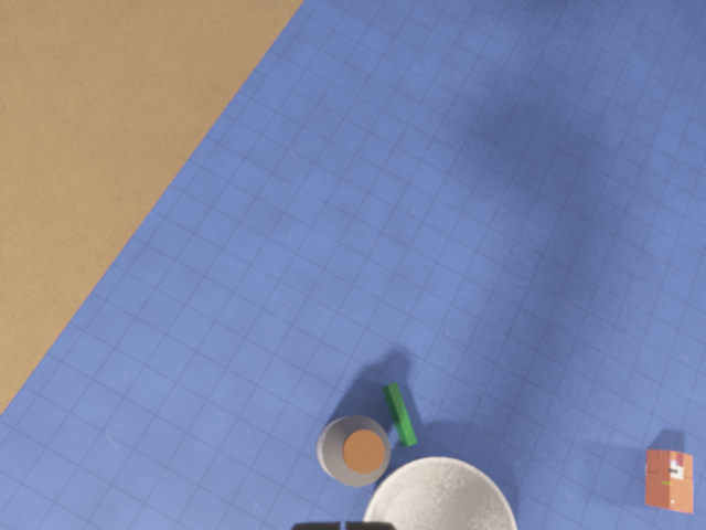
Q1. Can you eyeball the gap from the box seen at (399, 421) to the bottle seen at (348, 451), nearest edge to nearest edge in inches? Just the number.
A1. 1.0

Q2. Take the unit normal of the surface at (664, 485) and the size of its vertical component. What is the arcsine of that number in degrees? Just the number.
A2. 1

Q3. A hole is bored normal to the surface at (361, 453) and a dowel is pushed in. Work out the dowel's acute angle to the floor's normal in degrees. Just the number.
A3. 0

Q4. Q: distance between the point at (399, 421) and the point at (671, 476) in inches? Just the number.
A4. 10.2

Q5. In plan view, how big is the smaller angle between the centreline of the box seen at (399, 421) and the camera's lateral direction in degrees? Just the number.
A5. 72

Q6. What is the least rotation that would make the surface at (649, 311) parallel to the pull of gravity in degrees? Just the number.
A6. 90

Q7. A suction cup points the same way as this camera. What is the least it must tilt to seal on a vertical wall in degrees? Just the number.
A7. 71

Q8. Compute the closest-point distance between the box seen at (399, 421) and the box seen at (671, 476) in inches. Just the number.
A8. 9.4

